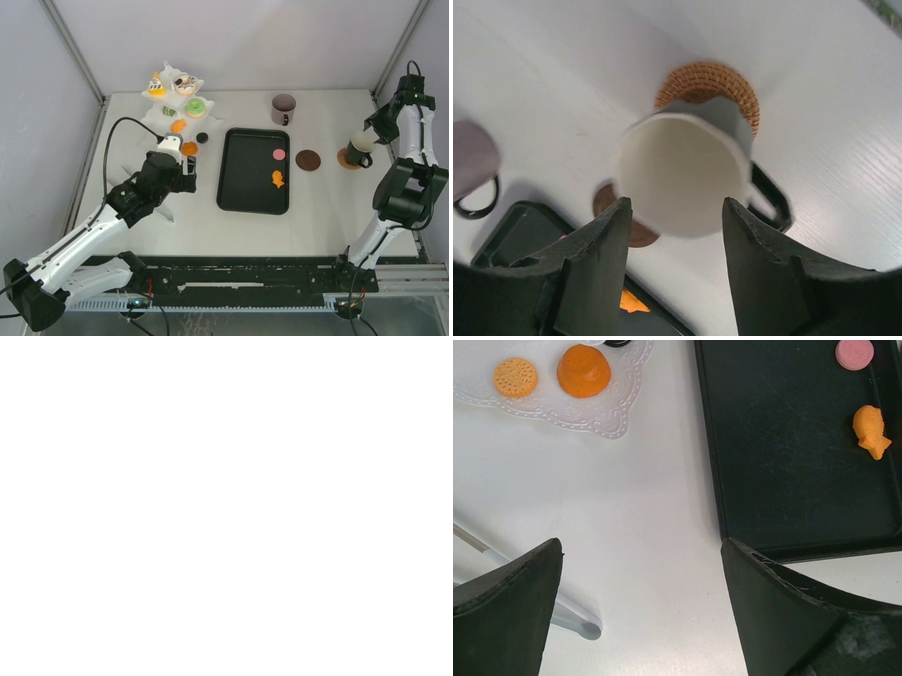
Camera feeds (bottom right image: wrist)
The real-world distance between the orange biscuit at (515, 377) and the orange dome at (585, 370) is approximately 8.1 centimeters.
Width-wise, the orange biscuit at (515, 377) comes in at 5.0 centimeters.
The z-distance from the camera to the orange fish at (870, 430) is 34.6 centimeters.
